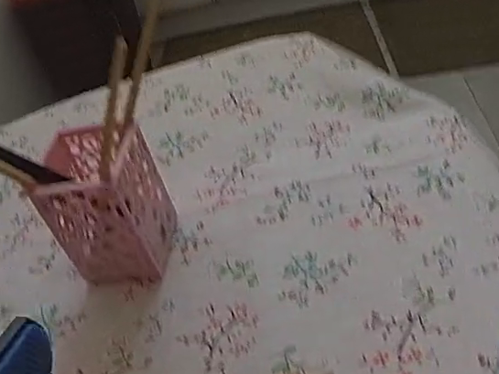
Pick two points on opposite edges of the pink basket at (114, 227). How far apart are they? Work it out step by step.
Physical size ≈ 12.4 cm
Edges: (70, 129), (134, 280)
Apparent size = √((134 - 70)² + (280 - 129)²) = 164 px
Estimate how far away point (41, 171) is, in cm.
36.7
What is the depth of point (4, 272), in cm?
44.7
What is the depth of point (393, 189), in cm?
43.3
